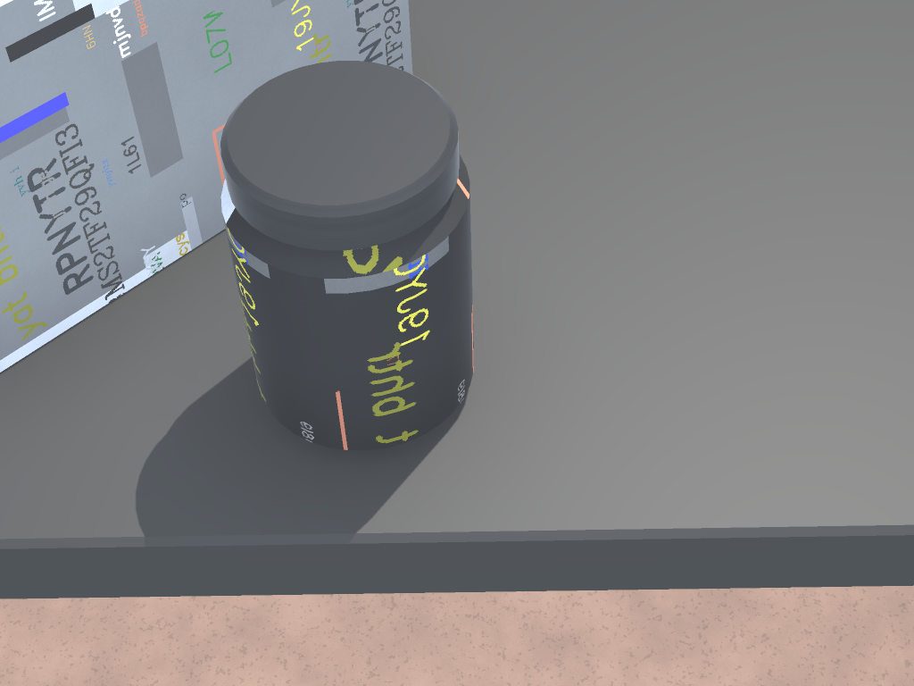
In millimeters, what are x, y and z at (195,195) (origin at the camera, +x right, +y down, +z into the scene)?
(-83, -47, 441)

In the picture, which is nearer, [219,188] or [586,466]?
[586,466]

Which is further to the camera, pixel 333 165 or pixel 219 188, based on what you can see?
pixel 219 188

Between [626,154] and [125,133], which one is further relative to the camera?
[626,154]

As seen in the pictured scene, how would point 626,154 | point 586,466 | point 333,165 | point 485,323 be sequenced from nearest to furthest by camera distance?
1. point 333,165
2. point 586,466
3. point 485,323
4. point 626,154

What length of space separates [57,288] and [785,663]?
0.855 m

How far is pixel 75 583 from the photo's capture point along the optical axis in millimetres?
396

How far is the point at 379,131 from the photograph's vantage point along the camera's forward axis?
344 millimetres

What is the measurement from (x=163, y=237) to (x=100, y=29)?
0.265 ft

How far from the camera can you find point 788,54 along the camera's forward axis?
0.515 m

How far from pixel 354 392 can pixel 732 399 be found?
0.114 meters

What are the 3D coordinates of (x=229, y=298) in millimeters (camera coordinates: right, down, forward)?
(-72, -14, 440)

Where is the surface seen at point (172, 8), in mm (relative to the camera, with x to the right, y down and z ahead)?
(-80, -94, 393)

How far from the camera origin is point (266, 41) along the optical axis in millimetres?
427

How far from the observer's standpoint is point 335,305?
0.347 metres

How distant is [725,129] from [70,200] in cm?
22.5

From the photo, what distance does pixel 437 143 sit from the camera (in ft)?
1.119

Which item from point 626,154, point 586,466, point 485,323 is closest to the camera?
point 586,466

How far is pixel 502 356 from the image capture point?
421 millimetres

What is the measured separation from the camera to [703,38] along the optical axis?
0.522 m

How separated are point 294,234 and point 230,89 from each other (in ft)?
0.363

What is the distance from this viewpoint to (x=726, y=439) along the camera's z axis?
398mm

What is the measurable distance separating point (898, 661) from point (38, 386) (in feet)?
2.933
